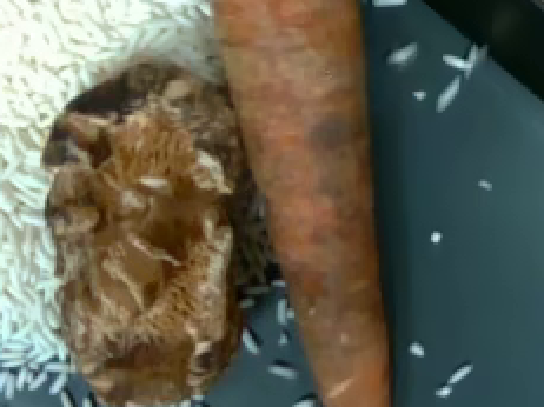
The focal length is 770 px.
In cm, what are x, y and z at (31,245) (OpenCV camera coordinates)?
(-5.2, 0.9, 17.9)

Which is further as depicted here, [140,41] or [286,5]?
[140,41]

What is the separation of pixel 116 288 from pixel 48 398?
4.9 centimetres

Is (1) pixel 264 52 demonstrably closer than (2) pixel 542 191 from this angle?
Yes

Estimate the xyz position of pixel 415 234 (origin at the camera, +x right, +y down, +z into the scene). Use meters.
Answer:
(0.032, 0.007, 0.168)

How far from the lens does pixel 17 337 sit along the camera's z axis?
0.610 ft

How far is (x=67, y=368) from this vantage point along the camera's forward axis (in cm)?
18.6

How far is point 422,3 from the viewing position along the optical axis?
156mm

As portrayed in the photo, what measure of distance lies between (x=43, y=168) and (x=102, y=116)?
1.6 cm

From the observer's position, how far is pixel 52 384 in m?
0.188

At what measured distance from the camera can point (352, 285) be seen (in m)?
0.155

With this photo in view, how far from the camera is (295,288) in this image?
0.158 m

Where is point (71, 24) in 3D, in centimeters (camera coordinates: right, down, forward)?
(-4.1, -3.8, 16.7)

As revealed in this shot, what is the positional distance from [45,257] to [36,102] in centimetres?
3.4

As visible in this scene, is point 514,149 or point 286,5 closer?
point 286,5

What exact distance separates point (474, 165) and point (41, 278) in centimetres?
10.0

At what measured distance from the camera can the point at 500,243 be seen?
0.165 metres

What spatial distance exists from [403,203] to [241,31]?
0.053 meters

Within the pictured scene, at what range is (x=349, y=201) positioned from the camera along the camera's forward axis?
15.0 centimetres

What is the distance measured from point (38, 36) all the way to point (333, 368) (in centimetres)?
9.4

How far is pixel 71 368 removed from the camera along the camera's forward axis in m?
0.186
